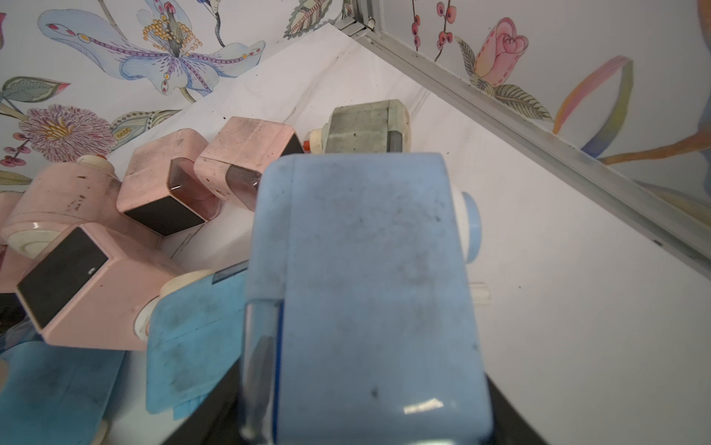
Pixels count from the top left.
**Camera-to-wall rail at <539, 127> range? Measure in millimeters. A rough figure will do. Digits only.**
273

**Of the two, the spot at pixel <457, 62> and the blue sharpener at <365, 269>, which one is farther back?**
spot at pixel <457, 62>

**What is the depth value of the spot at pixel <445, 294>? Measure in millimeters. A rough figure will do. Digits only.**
65

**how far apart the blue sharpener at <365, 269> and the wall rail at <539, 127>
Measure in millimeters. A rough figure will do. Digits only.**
310

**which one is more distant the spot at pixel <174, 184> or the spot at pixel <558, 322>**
spot at pixel <174, 184>

